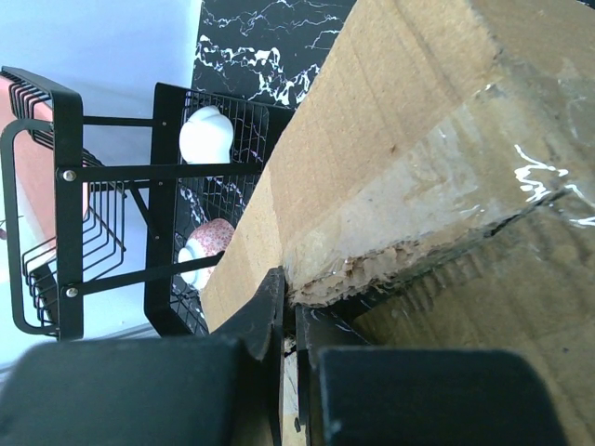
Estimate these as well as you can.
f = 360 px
Report the depth value at pixel (198, 207). (Unit: centimeters) No need to be exact. Digits only. 62
What's the as-the-crow-flies distance from pixel (456, 90) to pixel (137, 427)? (Unit: centimeters) No need to be exact. Digits only. 8
What's the extra depth of pixel (260, 72) beyond pixel (518, 432)? (Unit: centimeters) No need to be exact. Digits only. 43
Which has the larger depth value, pixel (91, 321) or pixel (137, 427)? pixel (91, 321)
Depth to pixel (456, 90), please. (Unit: centimeters) No need to be exact. Digits only. 7
